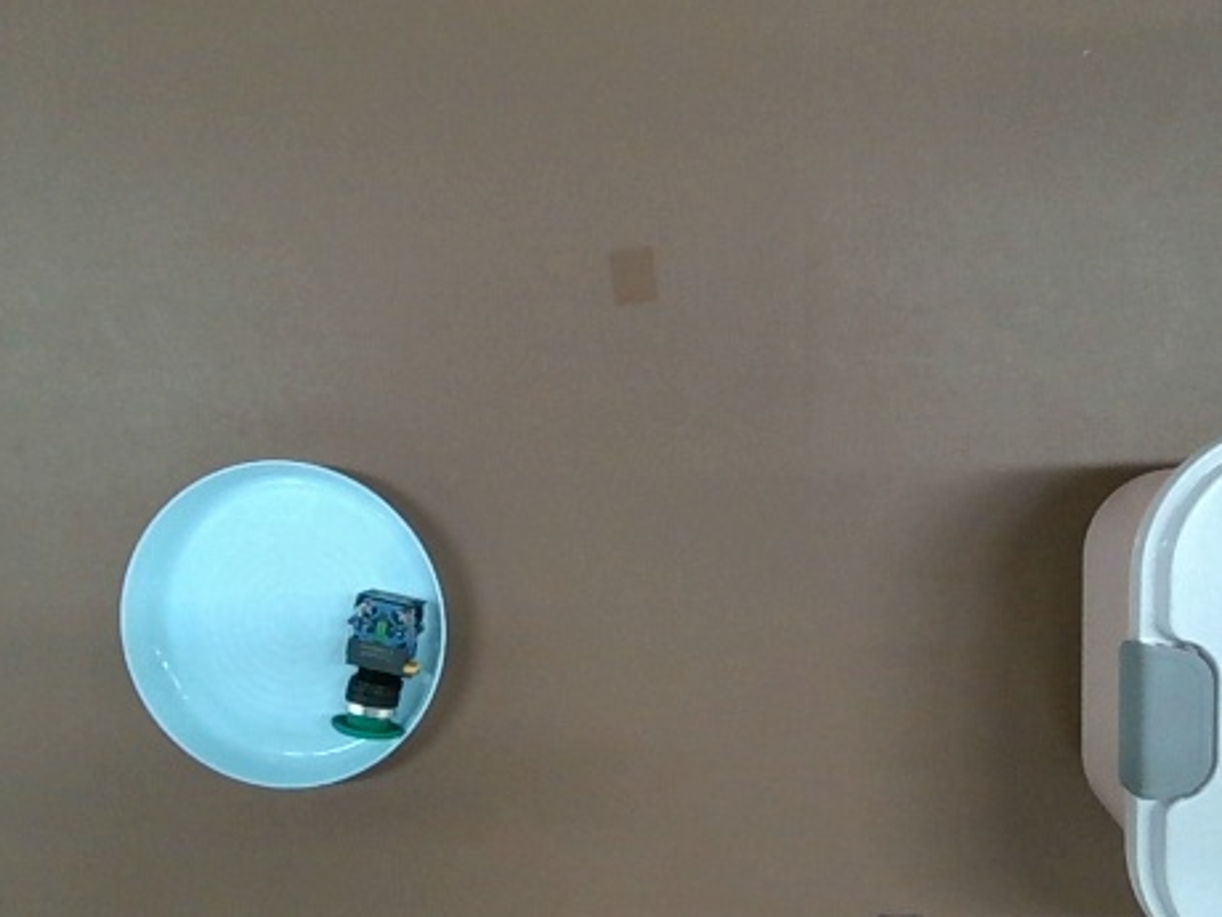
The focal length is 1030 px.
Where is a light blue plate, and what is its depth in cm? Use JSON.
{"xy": [224, 633], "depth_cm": 58.7}
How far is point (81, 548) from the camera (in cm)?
59.1
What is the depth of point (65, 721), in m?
0.601
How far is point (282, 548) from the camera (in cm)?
58.1
